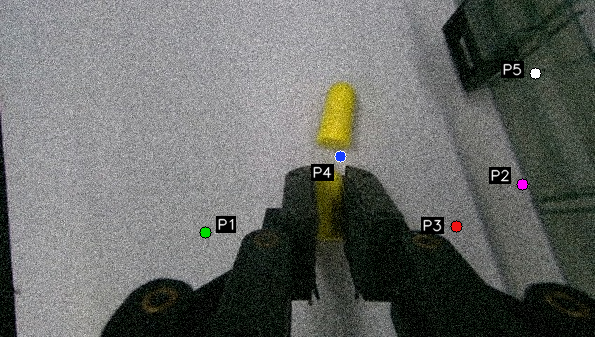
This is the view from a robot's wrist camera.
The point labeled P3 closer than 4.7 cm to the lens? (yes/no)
No

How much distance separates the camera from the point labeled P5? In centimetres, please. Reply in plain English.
The depth is 11.3 cm.

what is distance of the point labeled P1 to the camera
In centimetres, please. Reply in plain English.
It's roughly 11.6 cm from the lens.

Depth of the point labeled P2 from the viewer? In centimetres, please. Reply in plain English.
The point labeled P2 sits about 11.0 cm away.

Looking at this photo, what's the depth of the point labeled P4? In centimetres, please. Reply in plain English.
I'd say 11.7 cm.

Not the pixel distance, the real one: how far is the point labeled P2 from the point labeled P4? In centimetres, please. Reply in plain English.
Approximately 6.7 cm.

